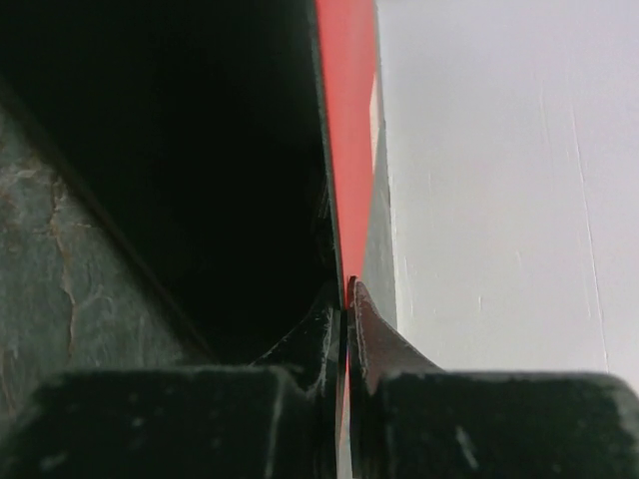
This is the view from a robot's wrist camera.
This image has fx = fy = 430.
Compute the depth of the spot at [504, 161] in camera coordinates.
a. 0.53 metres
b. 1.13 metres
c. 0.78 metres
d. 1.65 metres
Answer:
a. 0.53 metres
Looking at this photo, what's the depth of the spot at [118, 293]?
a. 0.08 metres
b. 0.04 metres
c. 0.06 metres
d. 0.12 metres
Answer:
d. 0.12 metres
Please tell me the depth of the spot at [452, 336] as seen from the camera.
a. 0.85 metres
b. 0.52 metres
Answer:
b. 0.52 metres
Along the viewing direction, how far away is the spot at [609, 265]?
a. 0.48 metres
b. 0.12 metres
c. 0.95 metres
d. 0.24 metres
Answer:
a. 0.48 metres
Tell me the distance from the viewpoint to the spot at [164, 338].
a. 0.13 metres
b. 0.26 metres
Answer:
a. 0.13 metres
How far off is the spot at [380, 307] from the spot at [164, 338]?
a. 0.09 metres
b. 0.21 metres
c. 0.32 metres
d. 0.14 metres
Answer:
c. 0.32 metres
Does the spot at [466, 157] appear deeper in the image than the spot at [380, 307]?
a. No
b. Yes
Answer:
b. Yes
